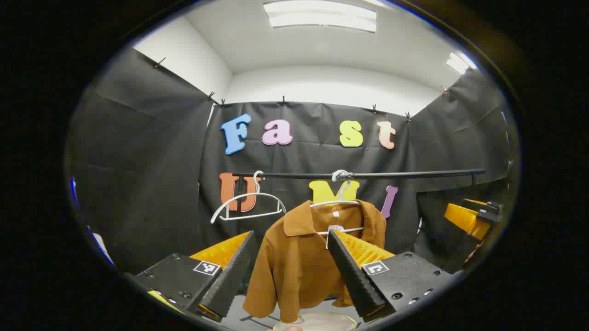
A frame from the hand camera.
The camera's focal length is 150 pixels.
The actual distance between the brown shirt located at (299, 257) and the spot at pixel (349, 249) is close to 252 mm.
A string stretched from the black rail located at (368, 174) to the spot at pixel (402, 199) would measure 794 mm.
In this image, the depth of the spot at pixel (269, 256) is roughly 286 mm.
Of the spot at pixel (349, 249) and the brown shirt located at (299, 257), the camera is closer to the spot at pixel (349, 249).
